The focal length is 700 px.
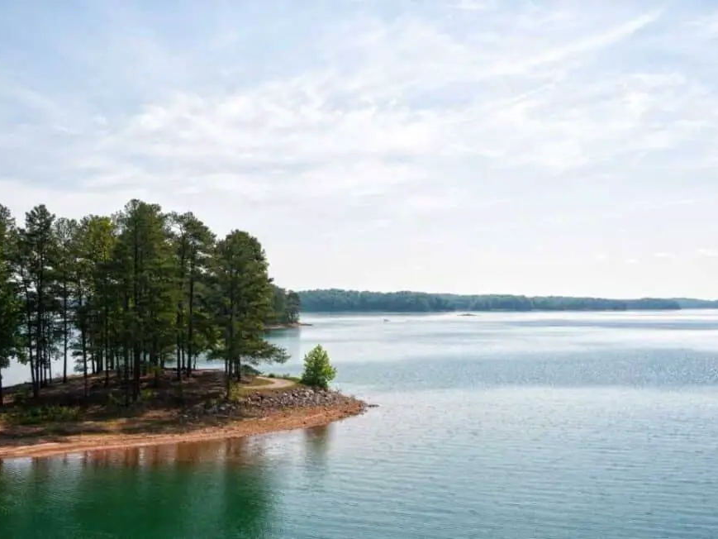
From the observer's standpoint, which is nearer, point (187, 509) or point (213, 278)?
point (187, 509)

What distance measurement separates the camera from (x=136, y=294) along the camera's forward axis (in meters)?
52.4

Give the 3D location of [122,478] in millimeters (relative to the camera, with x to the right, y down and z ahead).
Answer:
(-12751, 11257, 37159)

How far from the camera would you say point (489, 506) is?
3229 cm

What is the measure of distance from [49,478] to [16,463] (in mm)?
4325

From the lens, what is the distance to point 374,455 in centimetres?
4289

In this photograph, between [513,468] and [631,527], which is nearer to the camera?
[631,527]

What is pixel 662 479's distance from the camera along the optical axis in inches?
1441

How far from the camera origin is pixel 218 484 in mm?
36509

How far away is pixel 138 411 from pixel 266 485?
766 inches

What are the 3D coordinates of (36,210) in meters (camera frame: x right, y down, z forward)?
(-23.75, -4.35, 50.58)

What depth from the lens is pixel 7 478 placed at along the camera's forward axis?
120ft

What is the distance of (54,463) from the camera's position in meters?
40.0

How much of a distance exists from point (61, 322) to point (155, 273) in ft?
28.5

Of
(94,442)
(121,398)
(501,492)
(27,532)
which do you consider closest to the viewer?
(27,532)

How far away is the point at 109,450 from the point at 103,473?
5502mm

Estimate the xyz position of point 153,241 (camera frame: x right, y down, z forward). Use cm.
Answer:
(-1536, -206, 5149)

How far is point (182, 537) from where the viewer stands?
94.1ft

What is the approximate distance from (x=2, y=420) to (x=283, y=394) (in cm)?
2152

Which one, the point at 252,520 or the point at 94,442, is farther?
the point at 94,442

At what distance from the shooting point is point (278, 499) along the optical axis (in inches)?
1336

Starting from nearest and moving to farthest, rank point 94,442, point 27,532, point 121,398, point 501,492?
1. point 27,532
2. point 501,492
3. point 94,442
4. point 121,398

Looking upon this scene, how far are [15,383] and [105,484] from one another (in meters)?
49.4
